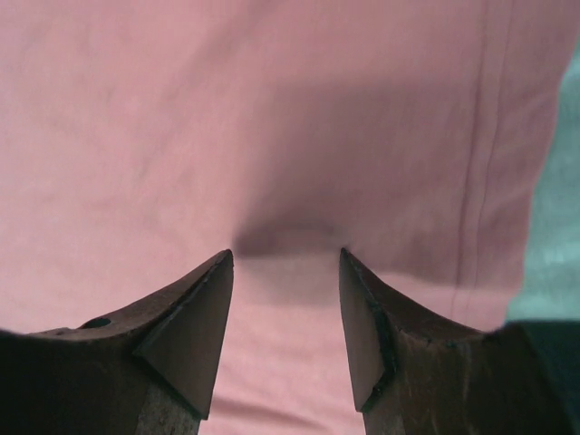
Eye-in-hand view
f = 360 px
I'm trying to figure out if the surface at column 149, row 209 or the surface at column 398, row 44 is closer to the camera. Which?
(A) the surface at column 398, row 44
(B) the surface at column 149, row 209
A
depth from camera for the surface at column 71, row 308
(A) 21.4 inches
(B) 7.9 inches
(C) 35.2 inches
(D) 13.0 inches
B
What distance is the surface at column 306, row 85 from the camera at?
(A) 4.6 inches
(B) 12.2 inches
(C) 7.4 inches
A
Which would the camera see as farther away: the surface at column 331, row 229 or the surface at column 329, row 83?
(A) the surface at column 329, row 83
(B) the surface at column 331, row 229
B
How far does the surface at column 43, row 195 lie from the point of view of this shot?
(A) 6.1 inches
(B) 11.7 inches
(C) 22.3 inches
(D) 42.4 inches
A
What's the as-the-crow-flies distance from the surface at column 306, row 85 to the surface at column 331, row 229?
(A) 4.3 inches
(B) 2.3 inches
B
Straight-line distance, the surface at column 149, row 209 to the surface at column 329, row 83?
(A) 2.6 inches
(B) 3.6 inches
B
